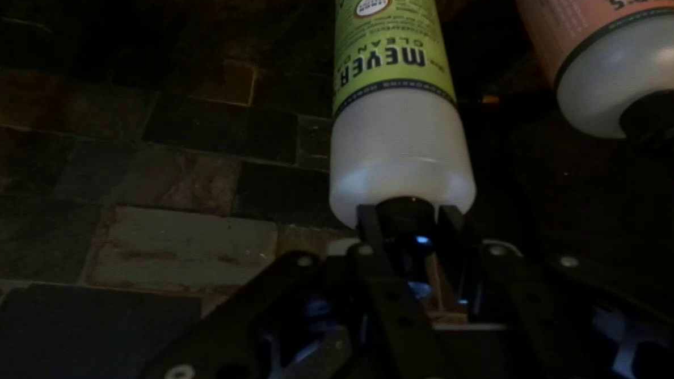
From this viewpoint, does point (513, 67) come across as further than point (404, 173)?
Yes

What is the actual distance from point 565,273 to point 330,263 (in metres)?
0.067

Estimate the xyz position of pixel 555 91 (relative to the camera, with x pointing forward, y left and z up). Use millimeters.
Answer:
(229, -119, 54)

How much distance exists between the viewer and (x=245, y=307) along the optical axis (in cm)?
9.8

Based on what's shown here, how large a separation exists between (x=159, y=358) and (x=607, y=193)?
0.812ft

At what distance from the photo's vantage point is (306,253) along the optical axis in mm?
122

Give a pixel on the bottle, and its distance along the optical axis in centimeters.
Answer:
(395,58), 18.2 centimeters

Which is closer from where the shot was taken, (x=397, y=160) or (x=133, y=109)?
(x=397, y=160)

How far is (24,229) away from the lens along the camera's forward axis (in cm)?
21.9

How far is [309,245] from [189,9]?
18.8cm

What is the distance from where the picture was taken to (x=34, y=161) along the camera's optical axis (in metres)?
0.242

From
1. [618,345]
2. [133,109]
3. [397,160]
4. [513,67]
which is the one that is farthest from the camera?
[513,67]

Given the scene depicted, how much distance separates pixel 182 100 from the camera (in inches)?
11.56

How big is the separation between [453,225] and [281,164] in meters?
0.156

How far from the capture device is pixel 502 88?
35.3cm

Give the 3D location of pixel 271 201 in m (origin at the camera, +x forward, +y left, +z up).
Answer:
(0.264, 0.042, -0.008)

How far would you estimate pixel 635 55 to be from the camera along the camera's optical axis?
0.628 feet

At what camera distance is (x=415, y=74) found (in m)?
0.178
